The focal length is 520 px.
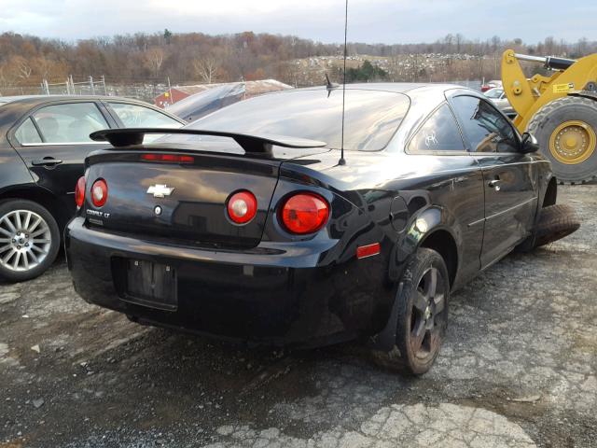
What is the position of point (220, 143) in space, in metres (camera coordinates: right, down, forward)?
(-0.39, -0.40, 2.59)

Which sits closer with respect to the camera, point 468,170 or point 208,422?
point 208,422

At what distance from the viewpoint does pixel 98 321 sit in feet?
11.6

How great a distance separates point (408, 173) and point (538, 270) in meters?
2.47

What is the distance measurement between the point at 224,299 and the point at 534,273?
10.5ft

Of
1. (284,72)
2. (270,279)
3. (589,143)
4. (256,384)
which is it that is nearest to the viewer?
(270,279)

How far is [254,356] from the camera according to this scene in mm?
2977

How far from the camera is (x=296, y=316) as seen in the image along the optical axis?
217 cm

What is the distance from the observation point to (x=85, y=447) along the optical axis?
225 centimetres

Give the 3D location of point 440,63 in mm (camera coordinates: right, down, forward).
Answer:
(16169, -18184, 59125)

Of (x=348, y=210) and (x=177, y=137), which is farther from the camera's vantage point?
(x=177, y=137)

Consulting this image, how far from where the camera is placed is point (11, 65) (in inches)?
2982

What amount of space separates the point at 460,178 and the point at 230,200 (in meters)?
1.49

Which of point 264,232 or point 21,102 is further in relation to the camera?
point 21,102

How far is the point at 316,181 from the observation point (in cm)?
219

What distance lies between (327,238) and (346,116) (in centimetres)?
110

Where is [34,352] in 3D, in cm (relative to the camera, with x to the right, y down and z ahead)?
(-159, 77, 314)

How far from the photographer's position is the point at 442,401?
255 cm

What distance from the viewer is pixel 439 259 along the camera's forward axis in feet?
9.28

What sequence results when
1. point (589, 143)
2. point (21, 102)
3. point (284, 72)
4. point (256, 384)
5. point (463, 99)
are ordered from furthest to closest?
point (284, 72) > point (589, 143) > point (21, 102) > point (463, 99) > point (256, 384)

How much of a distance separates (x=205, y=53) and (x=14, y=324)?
78.3 metres

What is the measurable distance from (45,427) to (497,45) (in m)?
76.0

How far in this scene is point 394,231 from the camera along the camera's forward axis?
8.03ft
